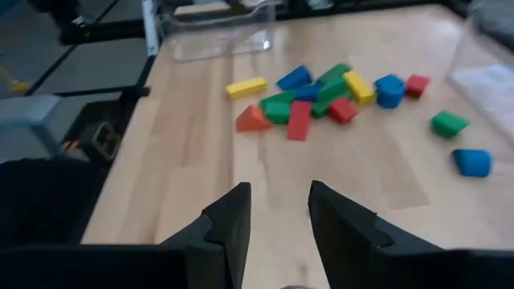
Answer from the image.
Compare the red cube at pixel x=418, y=81 and the red block at pixel x=300, y=107: which one is closer to the gripper's fingertips?
red block
Is the straight-line separation between the blue rectangular block at pixel x=306, y=92 and the gripper's fingertips more than 30 inches? Yes or no?
no
